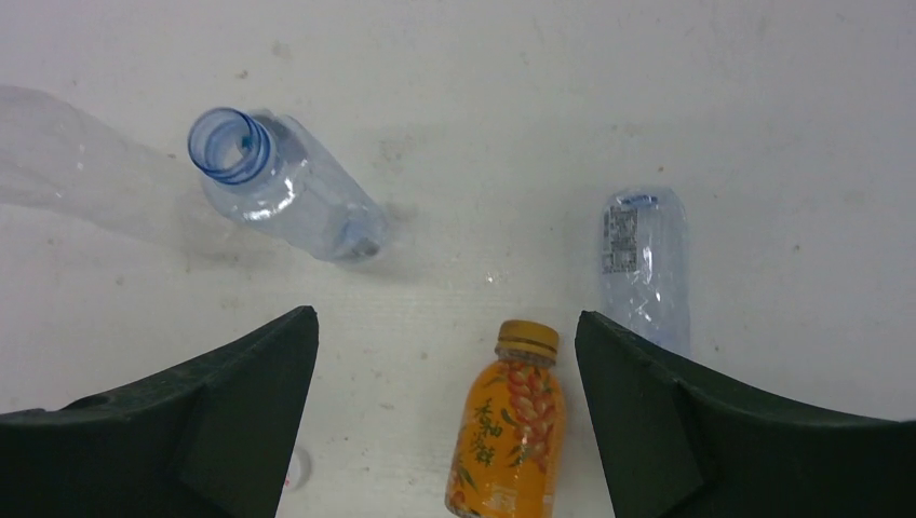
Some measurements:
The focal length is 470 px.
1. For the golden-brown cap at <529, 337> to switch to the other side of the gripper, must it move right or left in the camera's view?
Left.
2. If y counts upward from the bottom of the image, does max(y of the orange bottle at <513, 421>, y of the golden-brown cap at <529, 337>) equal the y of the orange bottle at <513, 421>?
No.
